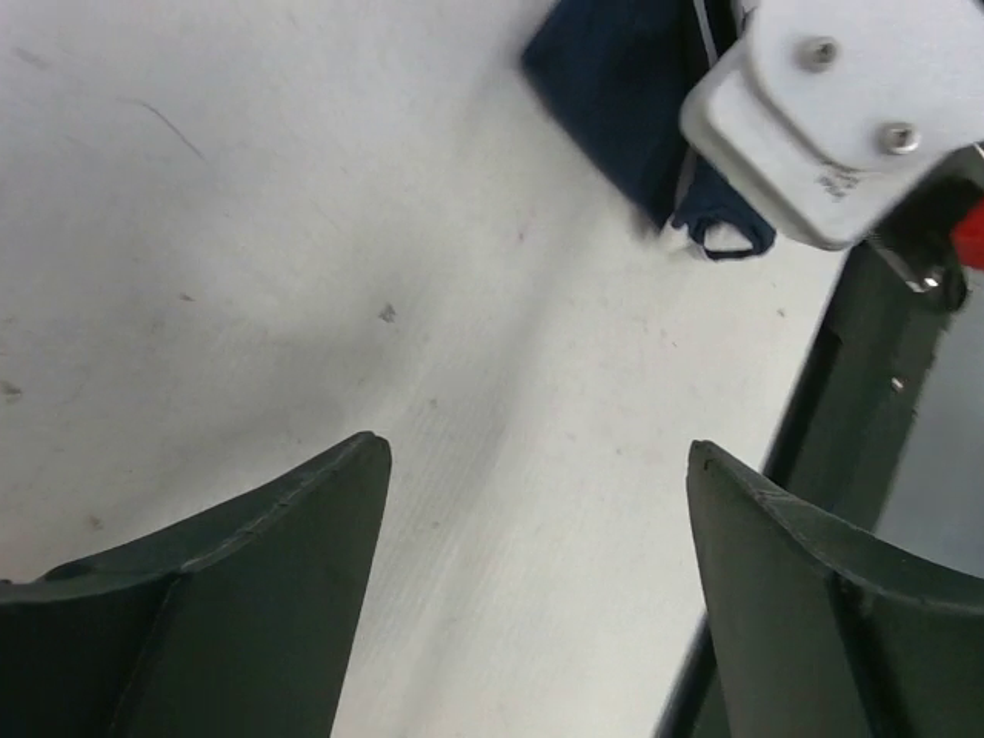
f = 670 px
Teleop check — nudging the hand 7 centimeters forward, would it still be short of the navy fabric @ (612, 57)? Return a boolean.

true

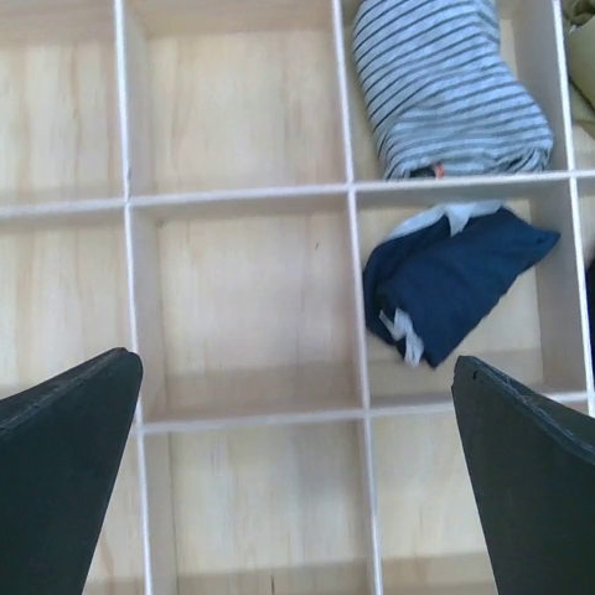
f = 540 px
Teleop check — nudging the hand 12 centimeters forward, would it still be short of the grey striped garment @ (459, 120)? Return a boolean.

true

